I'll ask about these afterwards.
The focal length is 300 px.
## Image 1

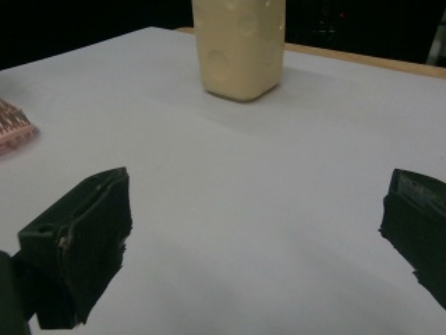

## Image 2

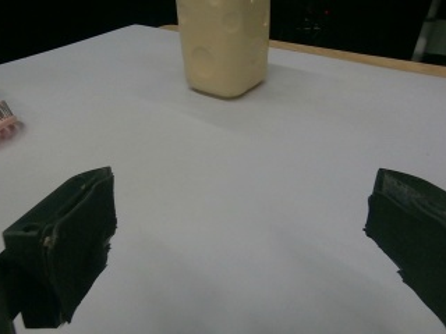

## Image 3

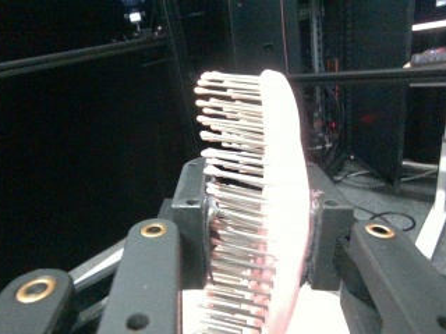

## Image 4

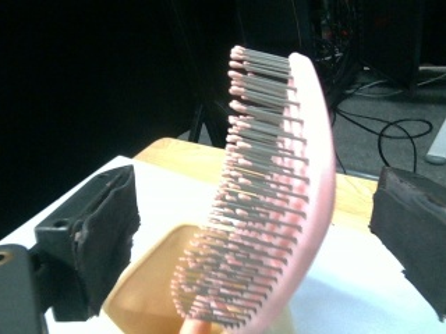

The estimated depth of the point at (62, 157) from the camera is 43.3 inches.
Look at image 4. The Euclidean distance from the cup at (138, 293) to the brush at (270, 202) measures 5.2 inches.
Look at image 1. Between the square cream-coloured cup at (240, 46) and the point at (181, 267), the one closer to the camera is the point at (181, 267).
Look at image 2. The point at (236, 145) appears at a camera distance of 10.8 inches.
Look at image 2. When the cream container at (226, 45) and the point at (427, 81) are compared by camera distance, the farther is the point at (427, 81).
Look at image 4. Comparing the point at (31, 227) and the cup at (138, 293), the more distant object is the point at (31, 227).
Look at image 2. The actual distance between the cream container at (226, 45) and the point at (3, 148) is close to 9.7 inches.
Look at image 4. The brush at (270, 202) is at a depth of 3.6 inches.
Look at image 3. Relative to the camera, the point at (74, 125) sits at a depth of 43.1 inches.
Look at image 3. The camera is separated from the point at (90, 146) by 45.2 inches.
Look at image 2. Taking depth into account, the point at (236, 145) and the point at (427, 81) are 9.8 inches apart.
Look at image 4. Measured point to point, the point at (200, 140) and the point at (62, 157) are 26.3 inches apart.
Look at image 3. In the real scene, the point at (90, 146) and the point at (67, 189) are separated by 7.1 inches, point to point.
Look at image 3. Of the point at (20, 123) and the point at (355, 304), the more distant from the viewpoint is the point at (20, 123).
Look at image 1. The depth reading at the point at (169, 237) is 7.9 inches.
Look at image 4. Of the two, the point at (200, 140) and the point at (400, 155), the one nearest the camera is the point at (400, 155).
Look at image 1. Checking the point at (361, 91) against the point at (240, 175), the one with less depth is the point at (240, 175).
